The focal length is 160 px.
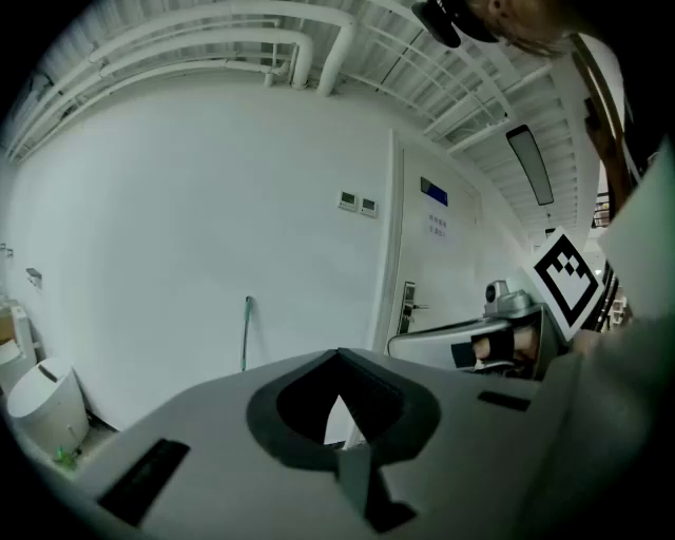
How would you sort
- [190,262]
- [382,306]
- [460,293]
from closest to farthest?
[190,262], [382,306], [460,293]

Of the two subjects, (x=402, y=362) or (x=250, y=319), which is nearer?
(x=402, y=362)

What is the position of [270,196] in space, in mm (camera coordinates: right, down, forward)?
(-315, -338, 667)

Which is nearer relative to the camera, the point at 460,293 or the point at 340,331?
the point at 340,331

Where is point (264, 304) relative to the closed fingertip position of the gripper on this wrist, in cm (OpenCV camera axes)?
(-33.2, 9.8, 53.8)

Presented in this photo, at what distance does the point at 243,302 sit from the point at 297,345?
1.038 ft

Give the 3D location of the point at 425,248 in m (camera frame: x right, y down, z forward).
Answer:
(0.585, -0.143, 0.989)

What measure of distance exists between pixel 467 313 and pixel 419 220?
3.222ft

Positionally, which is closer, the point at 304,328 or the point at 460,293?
the point at 304,328

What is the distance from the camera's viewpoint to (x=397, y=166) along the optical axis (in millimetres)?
911

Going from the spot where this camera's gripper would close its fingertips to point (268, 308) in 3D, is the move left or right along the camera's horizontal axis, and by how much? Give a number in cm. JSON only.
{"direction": "left", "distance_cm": 31.5}

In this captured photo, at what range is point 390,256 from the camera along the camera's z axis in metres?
0.86

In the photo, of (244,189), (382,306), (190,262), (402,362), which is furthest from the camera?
(382,306)

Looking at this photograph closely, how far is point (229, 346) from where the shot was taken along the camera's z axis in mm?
582

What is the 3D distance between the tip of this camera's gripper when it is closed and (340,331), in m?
0.71

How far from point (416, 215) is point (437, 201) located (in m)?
0.31

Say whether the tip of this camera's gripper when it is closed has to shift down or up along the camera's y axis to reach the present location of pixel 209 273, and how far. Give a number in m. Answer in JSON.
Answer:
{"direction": "up", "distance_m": 0.036}

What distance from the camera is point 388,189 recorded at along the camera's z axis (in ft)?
2.90

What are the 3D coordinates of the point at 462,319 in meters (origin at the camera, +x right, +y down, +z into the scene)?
(1.077, 0.432, 1.148)

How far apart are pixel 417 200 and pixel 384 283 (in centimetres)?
63.7

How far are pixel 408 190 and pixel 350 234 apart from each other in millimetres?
565

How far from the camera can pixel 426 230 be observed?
1001mm

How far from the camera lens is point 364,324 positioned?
2.673ft

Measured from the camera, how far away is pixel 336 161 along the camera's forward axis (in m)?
0.79

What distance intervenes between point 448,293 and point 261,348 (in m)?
1.28

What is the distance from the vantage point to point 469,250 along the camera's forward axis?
1206mm

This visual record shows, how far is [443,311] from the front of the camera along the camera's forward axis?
1.05m
